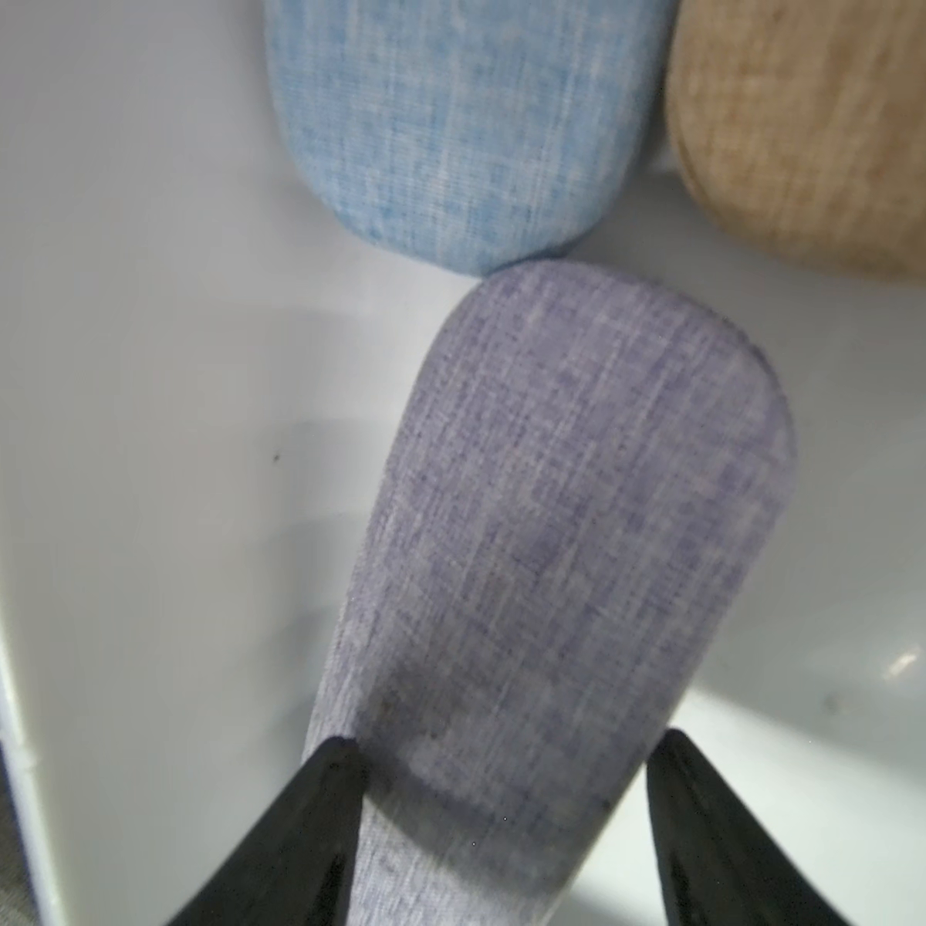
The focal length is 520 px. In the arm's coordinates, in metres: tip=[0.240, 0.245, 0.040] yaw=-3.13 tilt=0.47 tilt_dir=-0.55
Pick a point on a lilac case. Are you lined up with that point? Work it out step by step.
Lilac case: at (565, 522)
Going straight down, the gripper lands at: (507, 757)
Gap right in the picture ≈ 0.012 m
Gap up in the picture ≈ 0.047 m
Picture right, in the arm's axes = (cos(yaw), sin(yaw)) = (cos(-3.13), sin(-3.13)) = (-1.000, -0.012)
Picture up, in the arm's axes = (-sin(yaw), cos(yaw)) = (0.012, -1.000)
Move = gap right × picture right + gap up × picture up = 0.012 × (-1.000, -0.012) + 0.047 × (0.012, -1.000) = (-0.011, -0.047) m
Goal = tip + move = (0.240, 0.245) + (-0.011, -0.047) = (0.229, 0.198) m
Distance to move = √((-0.011)² + (-0.047)²) = 0.048 m
Lined up (within 0.02 m)? 0.048 ≥ 0.02, so no
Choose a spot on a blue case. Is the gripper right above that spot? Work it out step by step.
Blue case: at (460, 127)
Going straight down, the gripper lands at: (507, 757)
Gap right in the picture ≈ -0.004 m
Gap up in the picture ≈ 0.096 m
Picture right, in the arm's axes = (cos(yaw), sin(yaw)) = (cos(-3.13), sin(-3.13)) = (-1.000, -0.012)
Picture up, in the arm's axes = (-sin(yaw), cos(yaw)) = (0.012, -1.000)
Move = gap right × picture right + gap up × picture up = -0.004 × (-1.000, -0.012) + 0.096 × (0.012, -1.000) = (0.005, -0.096) m
Goal = tip + move = (0.240, 0.245) + (0.005, -0.096) = (0.245, 0.149) m
Distance to move = √(0.005² + (-0.096)²) = 0.096 m
Lined up (within 0.02 m)? 0.096 ≥ 0.02, so no
